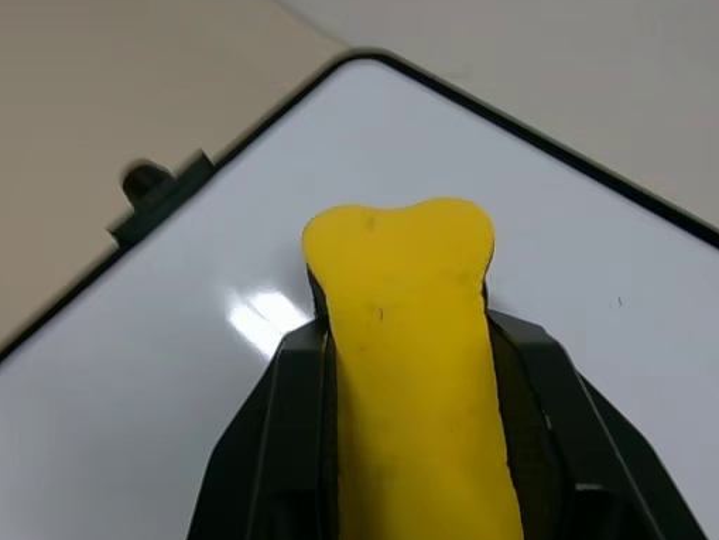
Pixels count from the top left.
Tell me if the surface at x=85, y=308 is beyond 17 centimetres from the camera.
No
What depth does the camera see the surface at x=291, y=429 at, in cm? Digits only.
6.9
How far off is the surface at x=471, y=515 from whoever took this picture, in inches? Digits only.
3.1
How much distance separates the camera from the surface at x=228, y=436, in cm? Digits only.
7.0
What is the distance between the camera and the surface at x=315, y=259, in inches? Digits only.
4.0
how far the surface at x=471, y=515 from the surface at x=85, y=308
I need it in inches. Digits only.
3.9
